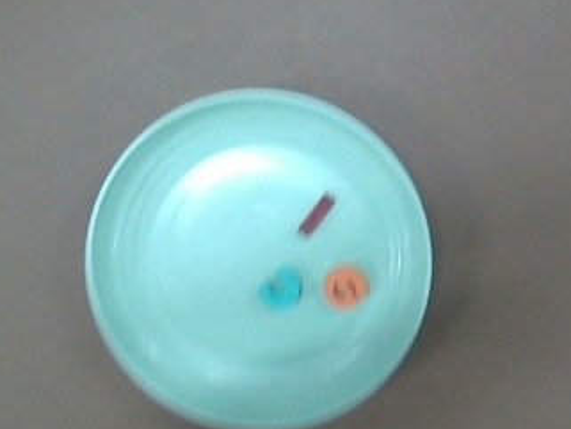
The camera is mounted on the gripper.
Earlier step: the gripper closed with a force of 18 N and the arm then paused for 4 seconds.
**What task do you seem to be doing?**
Possibly picking or placing small objects

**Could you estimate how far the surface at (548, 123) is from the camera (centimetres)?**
~40.6 cm

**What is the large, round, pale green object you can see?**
A plate

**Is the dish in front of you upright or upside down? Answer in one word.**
Upright

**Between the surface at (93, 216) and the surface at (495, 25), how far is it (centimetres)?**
~25.6 cm

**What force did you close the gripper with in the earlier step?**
I closed the gripper with a force of 18 N.

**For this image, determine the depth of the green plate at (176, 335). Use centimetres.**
~42.1 cm

